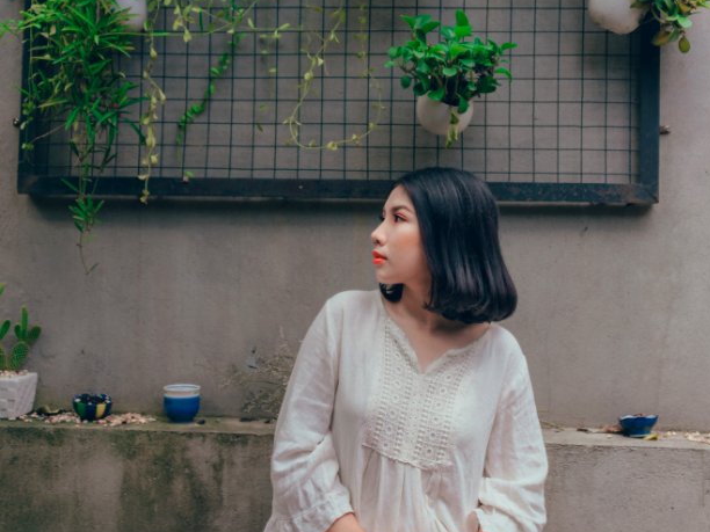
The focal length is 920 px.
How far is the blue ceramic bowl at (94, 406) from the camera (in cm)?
267.2
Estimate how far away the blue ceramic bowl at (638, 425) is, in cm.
256.8
